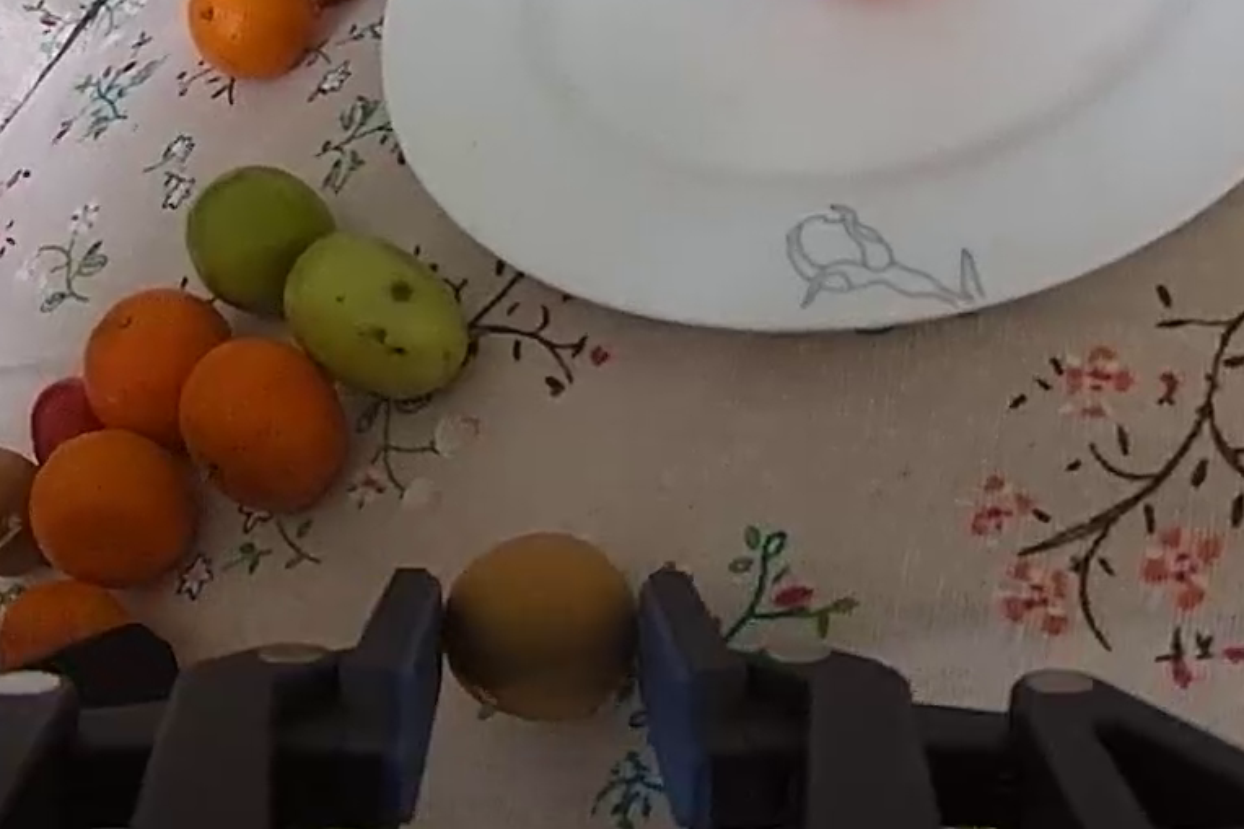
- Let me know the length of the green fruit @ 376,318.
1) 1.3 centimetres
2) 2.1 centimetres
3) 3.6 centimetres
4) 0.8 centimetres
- 3
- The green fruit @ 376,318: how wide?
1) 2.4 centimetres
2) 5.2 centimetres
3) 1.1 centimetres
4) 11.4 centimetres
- 1
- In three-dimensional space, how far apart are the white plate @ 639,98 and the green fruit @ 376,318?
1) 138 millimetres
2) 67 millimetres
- 2
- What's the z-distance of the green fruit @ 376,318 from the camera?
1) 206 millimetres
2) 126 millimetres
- 1
